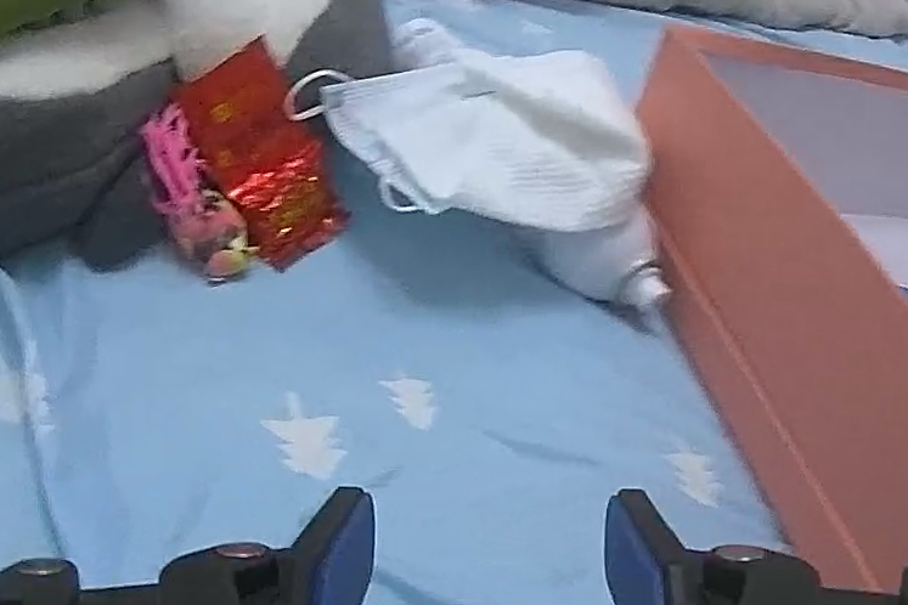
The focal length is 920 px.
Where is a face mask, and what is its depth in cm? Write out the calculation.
Location: (507, 130)
Opposite edges: (328, 124), (647, 148)
Size in pixels = sqrt((647 - 328)^2 + (148 - 124)^2) = 320 px
Physical size ≈ 15.3 cm
Depth = focal length * physical size / size in pixels = 920 * 15.3 / 320 = 44.0 cm
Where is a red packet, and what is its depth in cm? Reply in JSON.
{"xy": [258, 148], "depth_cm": 40.9}
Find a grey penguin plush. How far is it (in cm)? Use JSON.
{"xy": [68, 120], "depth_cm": 34.3}
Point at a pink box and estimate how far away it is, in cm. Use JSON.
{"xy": [835, 315], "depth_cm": 35.0}
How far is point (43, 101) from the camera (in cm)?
33.6
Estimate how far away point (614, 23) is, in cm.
72.6
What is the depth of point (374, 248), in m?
0.45
